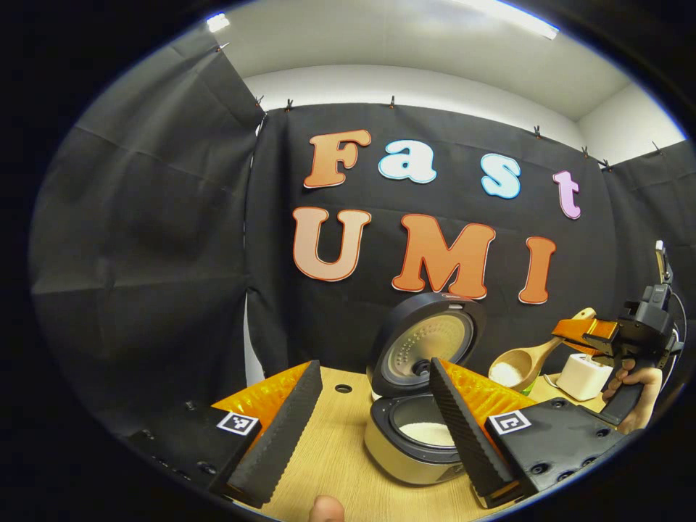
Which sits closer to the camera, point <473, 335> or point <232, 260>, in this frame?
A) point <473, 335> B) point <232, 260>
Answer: A) point <473, 335>
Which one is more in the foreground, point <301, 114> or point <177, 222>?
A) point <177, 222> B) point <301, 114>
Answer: A) point <177, 222>
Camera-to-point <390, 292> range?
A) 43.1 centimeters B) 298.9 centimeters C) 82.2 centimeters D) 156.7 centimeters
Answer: C) 82.2 centimeters
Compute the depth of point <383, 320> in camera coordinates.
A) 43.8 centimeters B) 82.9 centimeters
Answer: B) 82.9 centimeters
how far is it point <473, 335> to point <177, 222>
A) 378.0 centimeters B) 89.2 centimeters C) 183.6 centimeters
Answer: B) 89.2 centimeters
